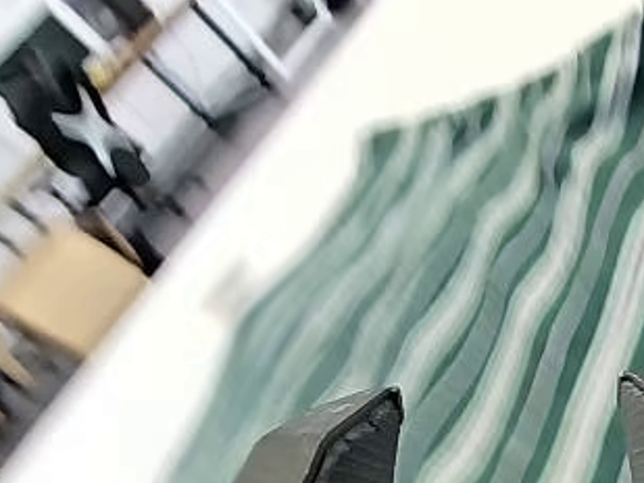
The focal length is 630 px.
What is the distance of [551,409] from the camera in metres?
0.17

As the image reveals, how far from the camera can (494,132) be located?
33.3 centimetres

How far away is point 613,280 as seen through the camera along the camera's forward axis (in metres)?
0.19

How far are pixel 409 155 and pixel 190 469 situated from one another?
0.22 metres

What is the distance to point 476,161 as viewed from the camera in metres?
0.33

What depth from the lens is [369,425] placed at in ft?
0.27

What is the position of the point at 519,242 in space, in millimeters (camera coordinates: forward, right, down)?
(245, 77, -1)

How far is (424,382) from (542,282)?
0.06m

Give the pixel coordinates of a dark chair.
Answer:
(78, 113)

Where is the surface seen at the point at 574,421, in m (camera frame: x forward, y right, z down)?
(0.164, 0.070, 0.050)

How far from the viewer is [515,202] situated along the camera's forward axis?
0.27 m

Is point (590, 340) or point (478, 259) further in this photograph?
point (478, 259)

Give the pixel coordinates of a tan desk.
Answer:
(65, 282)

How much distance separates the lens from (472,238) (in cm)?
27.4

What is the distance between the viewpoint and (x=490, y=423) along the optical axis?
18.5 cm

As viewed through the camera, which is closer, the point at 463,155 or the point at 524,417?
the point at 524,417

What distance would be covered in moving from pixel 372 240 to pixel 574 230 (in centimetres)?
13.8

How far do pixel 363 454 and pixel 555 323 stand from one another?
0.14 m
